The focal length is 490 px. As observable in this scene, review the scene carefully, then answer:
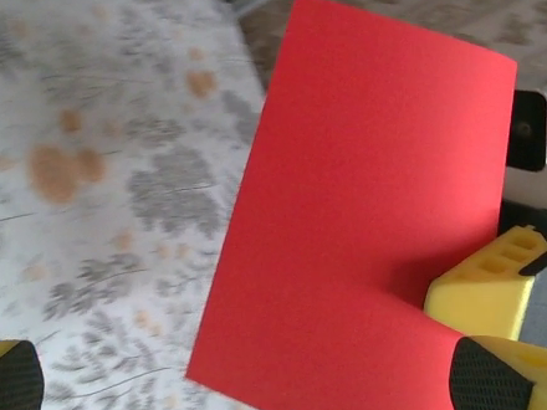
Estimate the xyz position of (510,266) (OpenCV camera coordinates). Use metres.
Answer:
(0.094, 0.024, 0.202)

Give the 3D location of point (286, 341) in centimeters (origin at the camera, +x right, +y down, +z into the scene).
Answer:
(0.5, 5.6, 20.5)

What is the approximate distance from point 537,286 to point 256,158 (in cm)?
12.1

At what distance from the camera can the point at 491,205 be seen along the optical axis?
207 millimetres

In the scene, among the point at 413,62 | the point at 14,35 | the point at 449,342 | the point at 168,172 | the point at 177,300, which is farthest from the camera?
the point at 168,172

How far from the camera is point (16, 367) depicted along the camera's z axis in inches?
3.25

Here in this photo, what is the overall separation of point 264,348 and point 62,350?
0.169 m

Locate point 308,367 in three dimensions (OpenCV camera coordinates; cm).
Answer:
(1.4, 6.8, 20.6)

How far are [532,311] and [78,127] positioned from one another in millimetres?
336

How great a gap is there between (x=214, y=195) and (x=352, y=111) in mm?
367

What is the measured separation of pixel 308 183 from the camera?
0.633 ft

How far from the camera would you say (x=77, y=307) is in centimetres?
32.6

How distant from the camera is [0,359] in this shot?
0.078 meters

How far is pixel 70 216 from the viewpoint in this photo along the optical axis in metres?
0.346

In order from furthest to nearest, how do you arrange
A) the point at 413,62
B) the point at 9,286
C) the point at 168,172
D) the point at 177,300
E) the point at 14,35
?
the point at 168,172 > the point at 177,300 > the point at 14,35 > the point at 9,286 > the point at 413,62

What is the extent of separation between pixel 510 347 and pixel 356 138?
0.379 ft

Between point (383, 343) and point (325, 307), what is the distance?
0.094 feet

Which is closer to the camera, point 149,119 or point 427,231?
point 427,231

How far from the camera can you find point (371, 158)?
0.630 ft

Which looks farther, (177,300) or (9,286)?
(177,300)

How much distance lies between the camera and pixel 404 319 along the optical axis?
0.205 m

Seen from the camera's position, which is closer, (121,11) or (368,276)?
(368,276)

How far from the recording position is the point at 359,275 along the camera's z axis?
0.200 m
